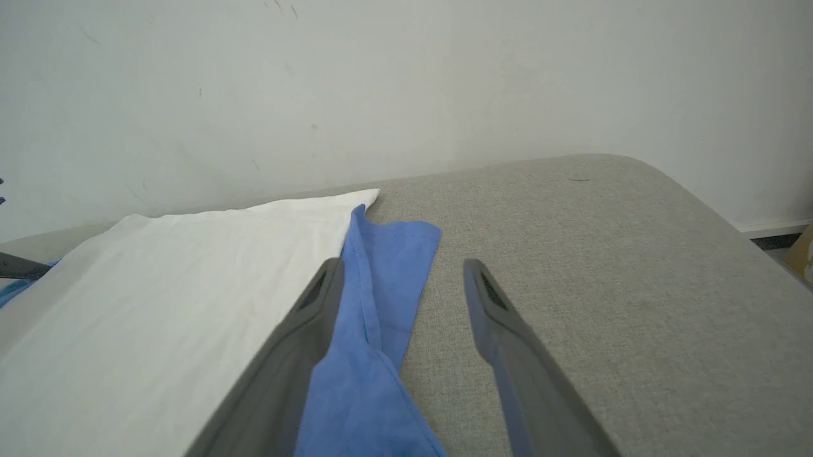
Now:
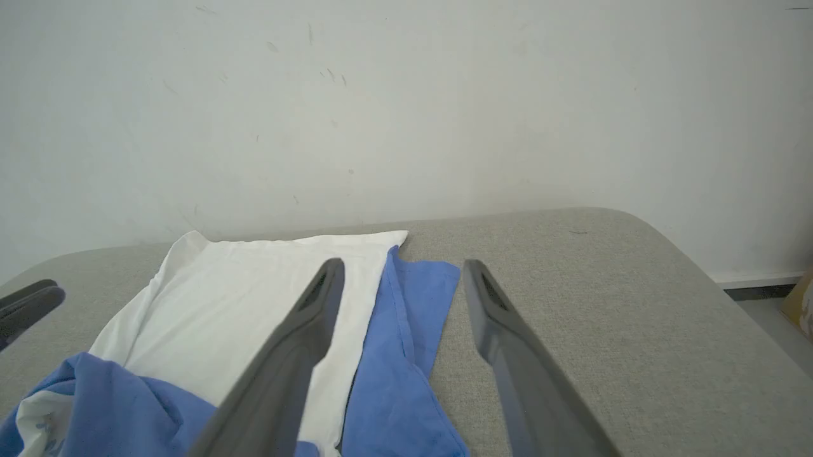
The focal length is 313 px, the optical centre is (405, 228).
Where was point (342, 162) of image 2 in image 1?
[302, 116]
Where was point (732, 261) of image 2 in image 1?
[734, 210]
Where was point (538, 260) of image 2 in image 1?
[533, 213]
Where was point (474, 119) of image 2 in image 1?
[452, 54]
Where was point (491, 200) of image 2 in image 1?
[477, 154]
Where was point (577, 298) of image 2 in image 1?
[582, 255]
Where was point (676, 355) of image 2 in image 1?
[710, 318]
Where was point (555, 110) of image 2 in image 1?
[547, 39]
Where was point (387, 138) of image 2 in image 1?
[352, 82]
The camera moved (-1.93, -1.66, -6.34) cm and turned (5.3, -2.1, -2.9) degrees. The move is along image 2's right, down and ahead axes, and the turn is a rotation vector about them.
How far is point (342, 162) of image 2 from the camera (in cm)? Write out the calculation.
Match in image 1: (302, 116)
Lens distortion: small
Without the rotation = (302, 116) rotated by (-5.3, 2.1, 2.9) degrees = (322, 144)
Shift in x = 322 − 342 = -20 px
Pixels from centre = 322 − 405 = -83 px
Depth = (focal length × move right − pixels from centre × move ahead) / shift = (313 × (-1.93) − (-83) × (-6.34)) / (-20) = (-604.09 − 526.22) / (-20) = -1130.31 / (-20) = 56.5 cm
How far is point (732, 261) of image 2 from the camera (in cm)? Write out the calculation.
Match in image 1: (734, 210)
Lens distortion: too large to triangulate
Estimated depth ≈ 60.9 cm
